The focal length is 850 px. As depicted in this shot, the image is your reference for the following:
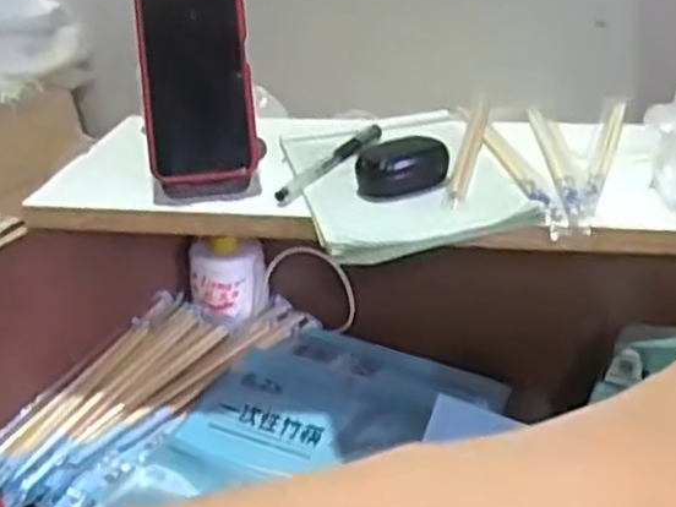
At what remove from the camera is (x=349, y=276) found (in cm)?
77.5

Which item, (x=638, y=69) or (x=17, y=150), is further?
(x=17, y=150)

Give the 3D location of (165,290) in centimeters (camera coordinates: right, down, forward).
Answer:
(-16.0, 3.5, 79.9)

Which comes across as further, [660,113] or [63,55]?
[63,55]

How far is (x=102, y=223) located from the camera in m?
0.655

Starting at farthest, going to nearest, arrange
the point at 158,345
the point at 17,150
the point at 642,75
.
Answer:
the point at 17,150 > the point at 642,75 > the point at 158,345

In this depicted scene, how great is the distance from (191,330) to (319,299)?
124mm

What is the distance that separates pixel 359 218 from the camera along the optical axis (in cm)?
58.8

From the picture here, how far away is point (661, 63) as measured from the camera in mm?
914

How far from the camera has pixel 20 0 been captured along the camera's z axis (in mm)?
1319

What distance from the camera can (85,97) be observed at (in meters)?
1.455

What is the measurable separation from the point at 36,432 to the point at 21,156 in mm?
750

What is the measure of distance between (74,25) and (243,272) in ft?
2.663

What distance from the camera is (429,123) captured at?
723 millimetres

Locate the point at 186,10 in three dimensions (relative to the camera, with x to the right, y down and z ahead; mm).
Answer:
(-110, -177, 625)

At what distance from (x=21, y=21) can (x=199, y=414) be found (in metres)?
0.886

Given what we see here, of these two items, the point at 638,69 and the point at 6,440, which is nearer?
the point at 6,440

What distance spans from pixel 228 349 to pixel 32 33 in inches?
32.69

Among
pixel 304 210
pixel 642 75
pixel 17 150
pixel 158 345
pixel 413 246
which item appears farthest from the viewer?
pixel 17 150

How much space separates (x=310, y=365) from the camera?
2.360 ft

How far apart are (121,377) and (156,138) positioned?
0.211 metres

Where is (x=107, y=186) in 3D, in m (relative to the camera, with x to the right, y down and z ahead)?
(-0.179, -0.052, 0.671)

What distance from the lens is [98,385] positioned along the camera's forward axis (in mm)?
703
